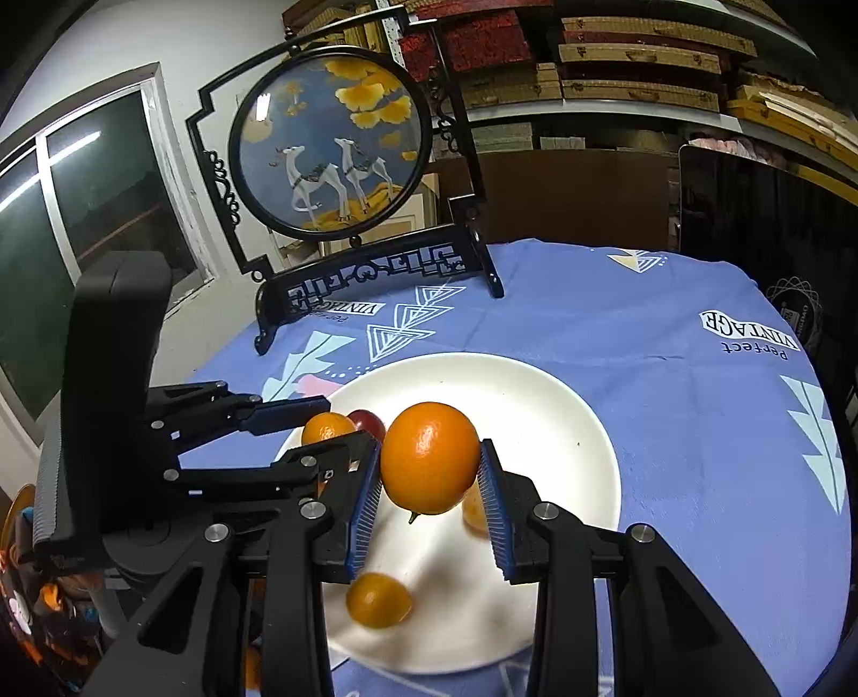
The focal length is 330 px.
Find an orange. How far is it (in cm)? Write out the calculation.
Location: (430, 449)
Edge pixels: (417, 513), (441, 403)
Apparent size = √((441 − 417)² + (513 − 403)²) = 113 px
True size ≈ 3.8 cm
Distance from the camera = focal length × true size / apparent size = 330 × 3.8 / 113 = 11.1 cm
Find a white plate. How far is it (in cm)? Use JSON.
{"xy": [469, 620], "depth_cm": 14.9}
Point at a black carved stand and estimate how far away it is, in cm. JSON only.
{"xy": [454, 247], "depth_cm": 48.2}
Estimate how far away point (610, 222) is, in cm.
89.3
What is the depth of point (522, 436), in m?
0.247
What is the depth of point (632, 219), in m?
0.843
